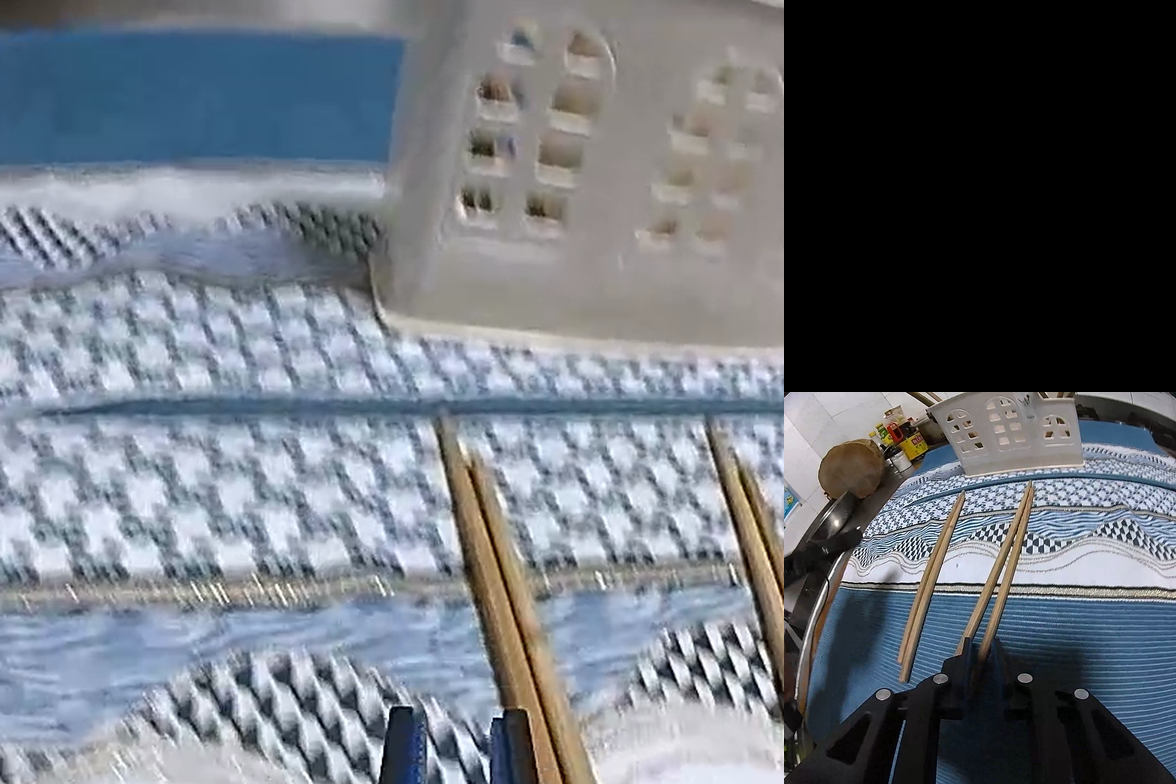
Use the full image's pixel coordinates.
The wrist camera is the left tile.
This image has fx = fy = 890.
For this image, is the camera closer to the spot at x=220, y=203 or not, when compared with the holder seen at x=635, y=188? No
What's the range from the camera to the spot at x=440, y=608? (in cm) Tell me briefly. Around 22.8 centimetres.
Tell me the distance from the viewpoint to the spot at x=421, y=666. (in cm) Answer in a sentence. It's 21.4 centimetres away.
